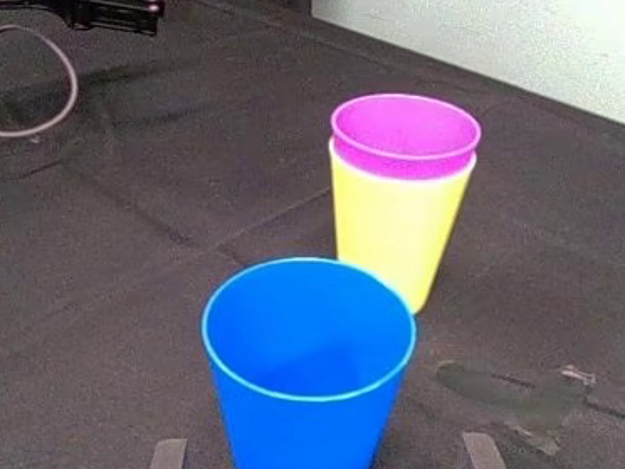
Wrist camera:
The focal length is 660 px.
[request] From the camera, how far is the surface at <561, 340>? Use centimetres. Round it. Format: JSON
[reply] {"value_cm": 32}
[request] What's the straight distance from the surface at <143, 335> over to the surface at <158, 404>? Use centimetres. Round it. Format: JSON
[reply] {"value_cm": 4}
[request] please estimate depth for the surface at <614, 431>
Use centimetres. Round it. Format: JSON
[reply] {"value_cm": 27}
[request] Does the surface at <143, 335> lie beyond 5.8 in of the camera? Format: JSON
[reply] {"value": true}
